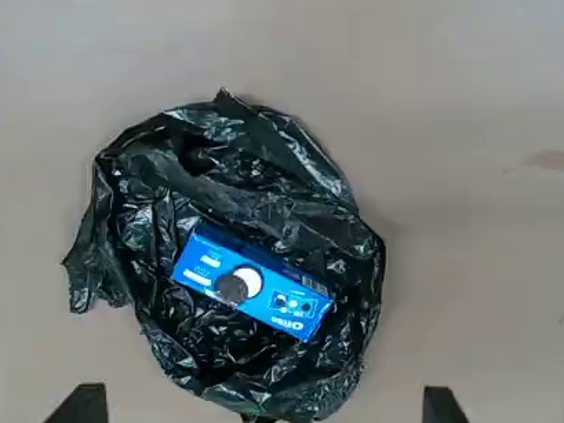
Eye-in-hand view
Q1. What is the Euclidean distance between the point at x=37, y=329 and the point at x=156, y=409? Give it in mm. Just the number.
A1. 182

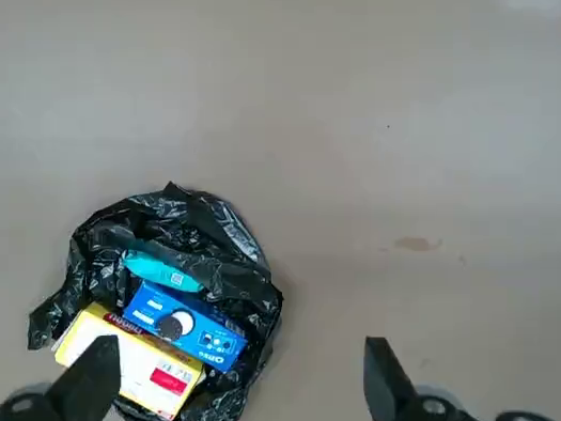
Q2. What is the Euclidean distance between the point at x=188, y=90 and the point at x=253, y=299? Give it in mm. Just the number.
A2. 318

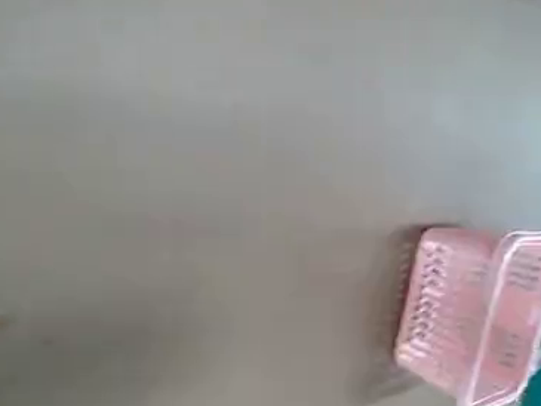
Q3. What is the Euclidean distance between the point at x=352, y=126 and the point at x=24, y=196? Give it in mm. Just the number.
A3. 407

